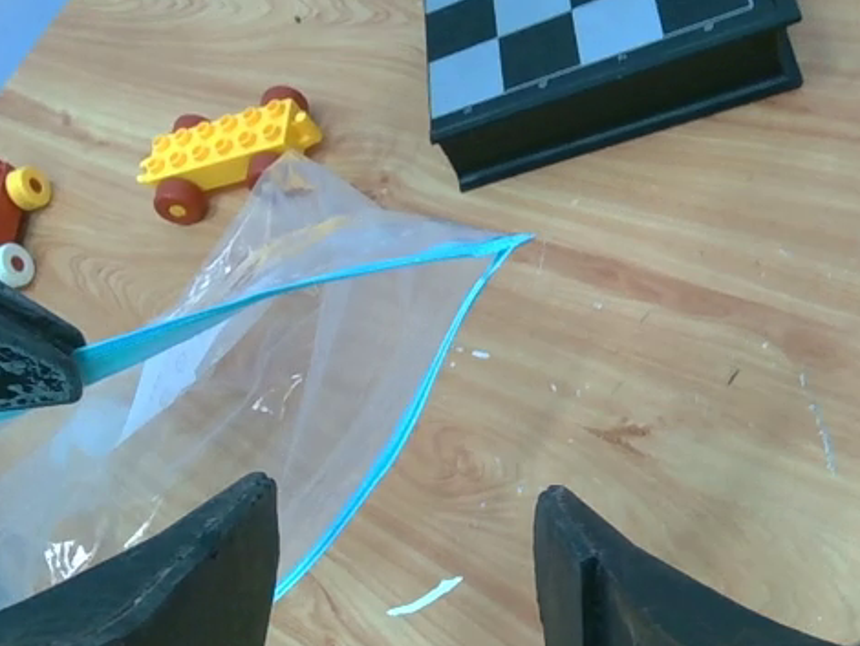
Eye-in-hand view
> Is the yellow toy car seen at (225, 145) to your left, gripper-wise? Return a boolean.
True
> how far do the fingers have to go forward to get to the folded chessboard seen at (610, 39)
Roughly is fine.
255 millimeters.
> Along the gripper's pointing direction, would the yellow toy car seen at (225, 145) lie beyond a 700 millimeters advance? Return a boolean.
False
> Say whether the arm needs to shift left or right to align with the folded chessboard seen at (610, 39).
Right.
